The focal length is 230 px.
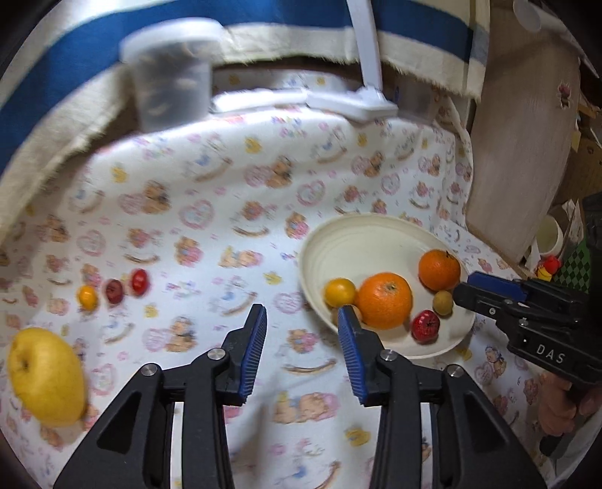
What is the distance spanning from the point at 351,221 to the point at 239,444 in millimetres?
262

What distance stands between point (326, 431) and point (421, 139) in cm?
37.6

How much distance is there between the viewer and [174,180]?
187mm

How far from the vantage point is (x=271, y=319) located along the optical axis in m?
0.198

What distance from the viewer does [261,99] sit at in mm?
220

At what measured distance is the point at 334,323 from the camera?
0.174m

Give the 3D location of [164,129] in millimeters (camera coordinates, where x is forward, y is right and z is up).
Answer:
(167, -126, 114)

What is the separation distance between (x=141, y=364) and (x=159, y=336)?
0.108 ft

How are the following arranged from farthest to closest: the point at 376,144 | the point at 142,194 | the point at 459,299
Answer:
the point at 376,144 > the point at 142,194 > the point at 459,299

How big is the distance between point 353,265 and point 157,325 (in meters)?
0.212

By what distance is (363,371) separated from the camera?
7.0cm

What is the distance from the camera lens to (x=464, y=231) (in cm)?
36.2

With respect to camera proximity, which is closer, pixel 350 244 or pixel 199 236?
pixel 199 236

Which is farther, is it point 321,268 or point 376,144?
point 376,144

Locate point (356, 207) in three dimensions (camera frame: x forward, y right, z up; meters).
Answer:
(0.310, 0.079, 0.061)

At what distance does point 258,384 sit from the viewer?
152 mm

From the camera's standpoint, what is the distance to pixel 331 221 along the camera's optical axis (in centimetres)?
26.9
